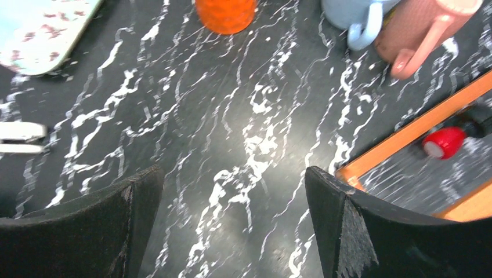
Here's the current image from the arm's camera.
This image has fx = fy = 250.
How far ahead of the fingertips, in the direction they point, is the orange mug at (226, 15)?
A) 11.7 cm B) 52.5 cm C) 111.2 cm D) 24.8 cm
D
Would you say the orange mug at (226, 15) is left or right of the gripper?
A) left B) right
A
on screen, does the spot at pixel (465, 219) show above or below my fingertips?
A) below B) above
A
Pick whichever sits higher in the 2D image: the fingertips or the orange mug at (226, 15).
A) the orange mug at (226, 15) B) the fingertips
A
